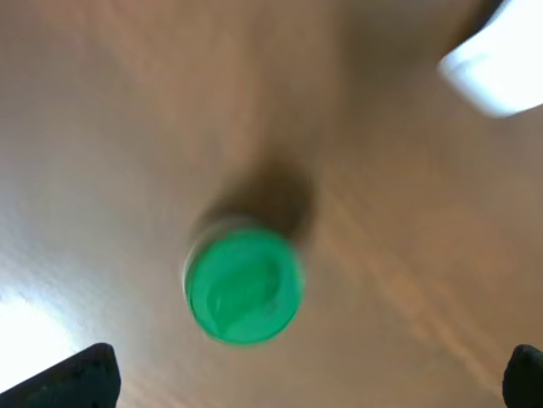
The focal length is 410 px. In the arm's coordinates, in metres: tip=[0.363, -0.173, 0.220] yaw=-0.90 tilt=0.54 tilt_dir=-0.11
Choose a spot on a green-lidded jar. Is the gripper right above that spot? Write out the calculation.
Green-lidded jar: pixel (243, 273)
Where the gripper would land: (202, 260)
Offset right in the image ≈ 0.021 m
Offset up in the image ≈ -0.006 m
Image right, in the arm's axes = (cos(yaw), sin(yaw)) = (cos(-0.90), sin(-0.90)) = (0.622, -0.783)
Image up, in the arm's axes = (-sin(yaw), cos(yaw)) = (0.783, 0.622)
Move = offset right × image right + offset up × image up = 0.021 × (0.622, -0.783) + (-0.006) × (0.783, 0.622) = (0.008, -0.020) m
Goal = tip + move = (0.363, -0.173) + (0.008, -0.020) = (0.371, -0.193) m
Distance to move = √(0.008² + (-0.020)²) = 0.022 m
Lined up (within 0.02 m)? 0.022 ≥ 0.02, so no
